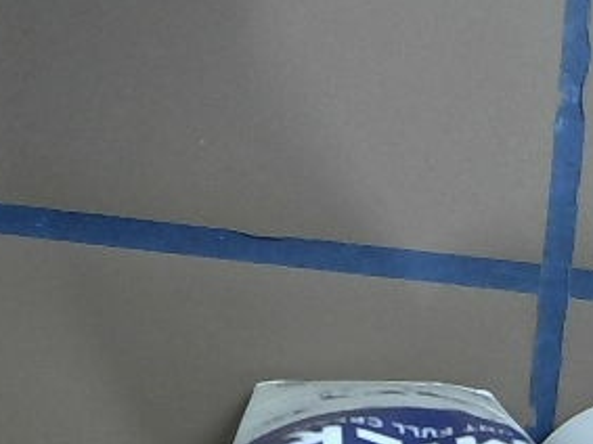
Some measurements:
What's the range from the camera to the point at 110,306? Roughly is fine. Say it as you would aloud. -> thirty-two centimetres
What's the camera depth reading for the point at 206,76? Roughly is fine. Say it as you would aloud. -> thirty-one centimetres
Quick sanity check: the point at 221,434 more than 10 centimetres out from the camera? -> yes
